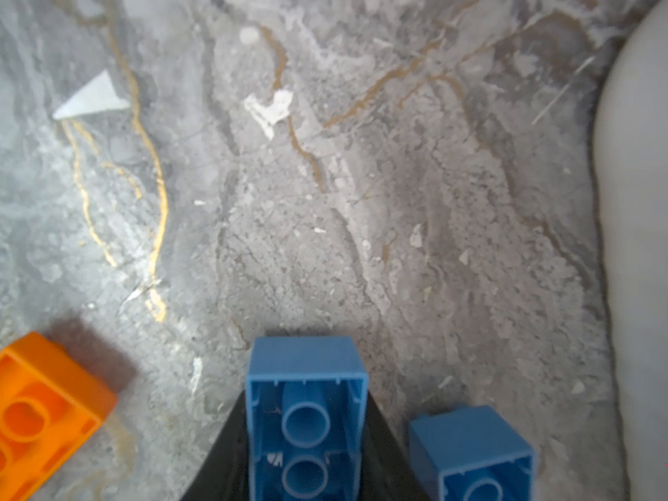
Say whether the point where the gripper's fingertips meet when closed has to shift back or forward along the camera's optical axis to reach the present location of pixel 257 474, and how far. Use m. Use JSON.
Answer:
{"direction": "back", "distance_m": 0.019}

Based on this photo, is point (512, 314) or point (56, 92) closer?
point (56, 92)

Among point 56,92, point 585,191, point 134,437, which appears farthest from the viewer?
point 585,191

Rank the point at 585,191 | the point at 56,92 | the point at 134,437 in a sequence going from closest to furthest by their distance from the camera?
1. the point at 56,92
2. the point at 134,437
3. the point at 585,191

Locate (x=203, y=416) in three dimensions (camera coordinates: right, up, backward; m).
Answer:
(-0.046, -0.054, -0.094)

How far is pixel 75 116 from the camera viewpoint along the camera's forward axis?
6.8cm

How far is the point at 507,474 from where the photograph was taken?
0.336ft

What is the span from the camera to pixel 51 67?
64 millimetres

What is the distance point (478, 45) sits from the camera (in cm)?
9.1

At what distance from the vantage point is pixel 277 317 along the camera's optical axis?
0.305 ft

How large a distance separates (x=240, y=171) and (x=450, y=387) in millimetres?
107

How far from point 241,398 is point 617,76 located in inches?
5.70

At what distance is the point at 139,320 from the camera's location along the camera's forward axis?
8.2cm

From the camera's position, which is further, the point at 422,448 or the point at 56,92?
the point at 422,448

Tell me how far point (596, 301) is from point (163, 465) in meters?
0.171

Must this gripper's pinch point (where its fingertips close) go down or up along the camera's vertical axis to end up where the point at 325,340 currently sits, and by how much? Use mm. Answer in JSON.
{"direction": "up", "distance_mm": 22}

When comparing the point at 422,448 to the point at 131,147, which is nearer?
the point at 131,147

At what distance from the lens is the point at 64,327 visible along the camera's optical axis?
77 millimetres

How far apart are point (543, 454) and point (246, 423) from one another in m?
0.131

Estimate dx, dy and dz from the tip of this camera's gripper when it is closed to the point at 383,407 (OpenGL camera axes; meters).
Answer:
(0.032, -0.007, -0.016)

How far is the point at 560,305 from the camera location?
118 mm

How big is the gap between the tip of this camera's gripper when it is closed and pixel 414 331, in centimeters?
4.8

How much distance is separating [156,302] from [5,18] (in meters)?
0.080

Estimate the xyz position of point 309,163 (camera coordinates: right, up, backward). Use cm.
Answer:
(-0.8, 2.5, -8.6)

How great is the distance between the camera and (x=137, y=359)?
85 mm

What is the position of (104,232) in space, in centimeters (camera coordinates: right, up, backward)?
(-6.9, 0.5, -7.5)

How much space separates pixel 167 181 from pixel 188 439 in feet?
0.274
